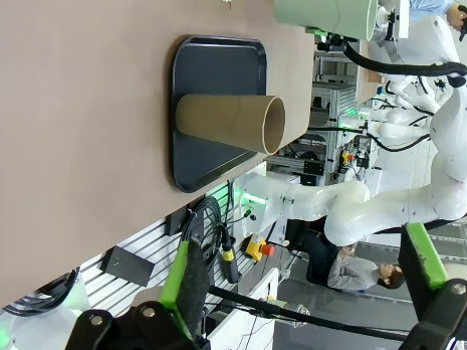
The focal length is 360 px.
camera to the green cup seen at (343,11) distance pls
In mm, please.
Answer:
The estimated depth of the green cup seen at (343,11) from the camera is 541 millimetres.
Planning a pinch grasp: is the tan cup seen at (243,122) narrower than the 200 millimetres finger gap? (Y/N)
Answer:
Y
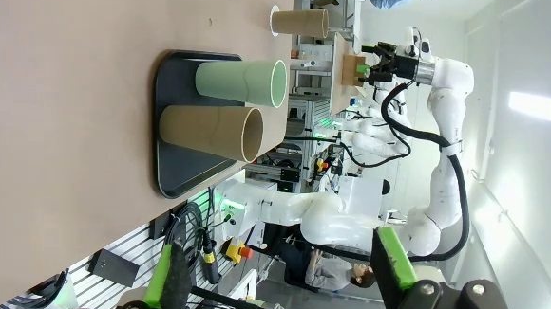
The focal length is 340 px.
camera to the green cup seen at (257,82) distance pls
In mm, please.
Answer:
The estimated depth of the green cup seen at (257,82) from the camera is 581 millimetres.
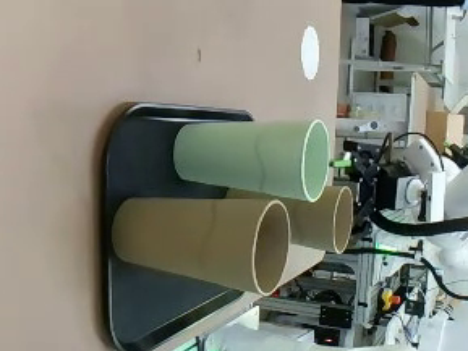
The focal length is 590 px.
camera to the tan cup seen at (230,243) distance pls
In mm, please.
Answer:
The estimated depth of the tan cup seen at (230,243) from the camera is 498 millimetres.
